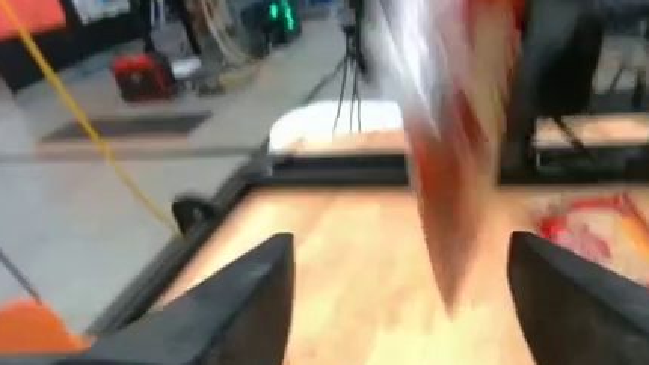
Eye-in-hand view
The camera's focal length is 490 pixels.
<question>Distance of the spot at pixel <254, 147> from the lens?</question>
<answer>Looks like 312.0 cm.</answer>
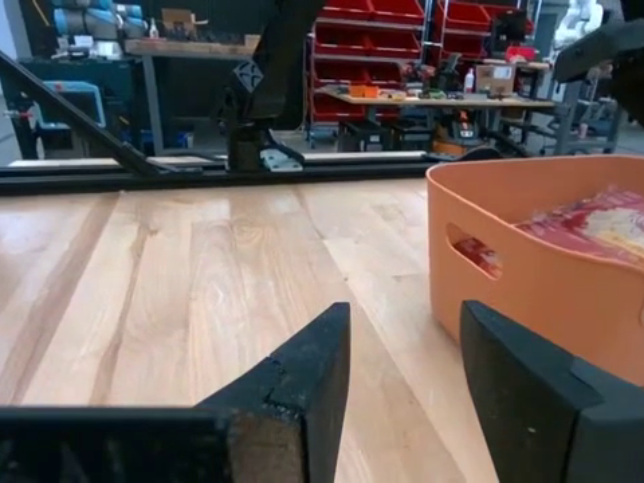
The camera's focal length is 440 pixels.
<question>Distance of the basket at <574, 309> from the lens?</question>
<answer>Looks like 20.5 cm.</answer>
